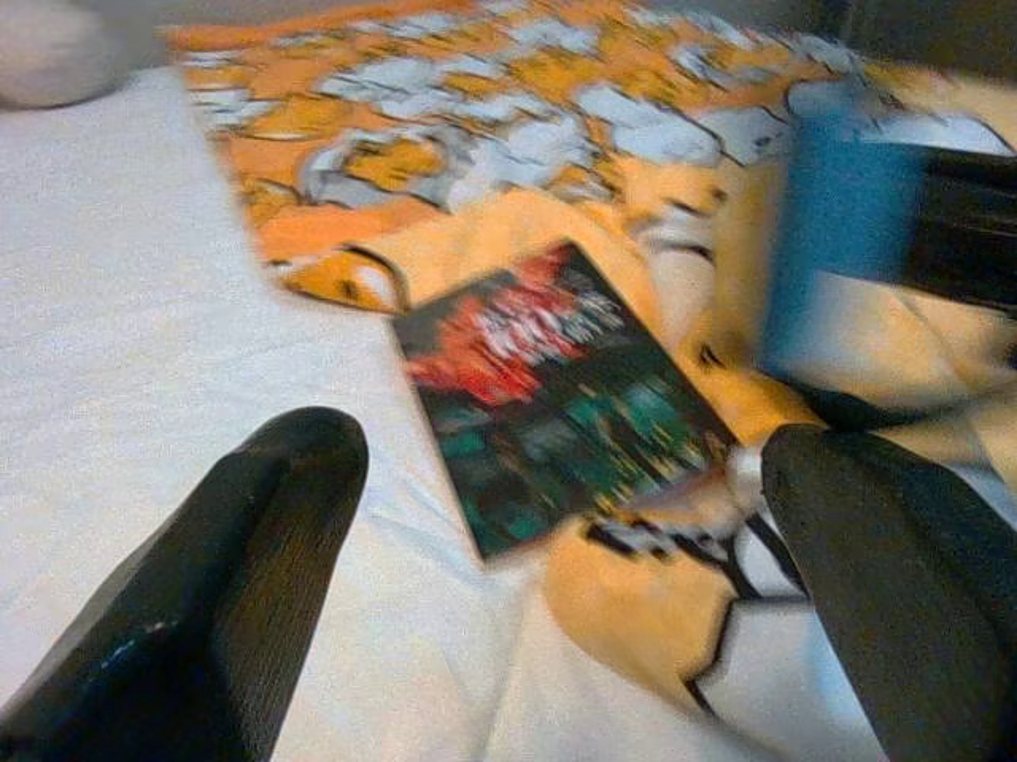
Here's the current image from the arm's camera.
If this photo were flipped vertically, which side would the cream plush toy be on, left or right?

Left

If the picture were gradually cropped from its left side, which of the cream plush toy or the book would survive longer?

The book

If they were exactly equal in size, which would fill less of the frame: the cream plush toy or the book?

The cream plush toy

